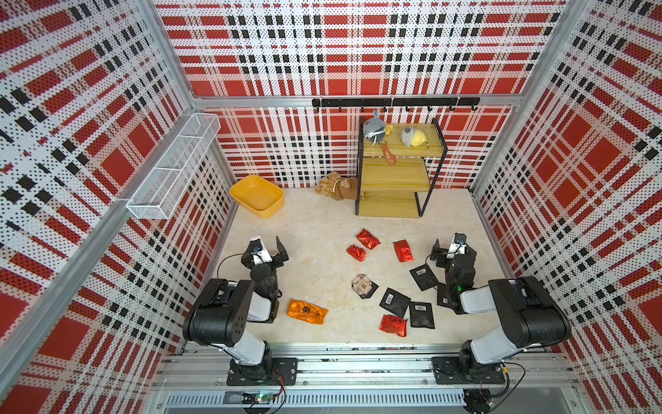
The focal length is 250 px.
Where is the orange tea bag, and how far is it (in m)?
(310, 312), 0.853 m
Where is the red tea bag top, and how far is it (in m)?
(365, 238), 1.032 m
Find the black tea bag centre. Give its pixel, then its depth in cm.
(396, 303), 88.5 cm
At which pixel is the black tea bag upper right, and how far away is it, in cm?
(423, 275), 94.8 cm
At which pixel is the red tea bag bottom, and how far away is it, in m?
(396, 324), 0.803 m
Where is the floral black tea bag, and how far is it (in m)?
(363, 285), 0.919 m
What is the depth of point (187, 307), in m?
0.898
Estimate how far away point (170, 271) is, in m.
0.816
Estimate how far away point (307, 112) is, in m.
0.979
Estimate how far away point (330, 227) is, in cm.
109.3
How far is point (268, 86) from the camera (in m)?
0.893
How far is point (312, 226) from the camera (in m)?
1.106
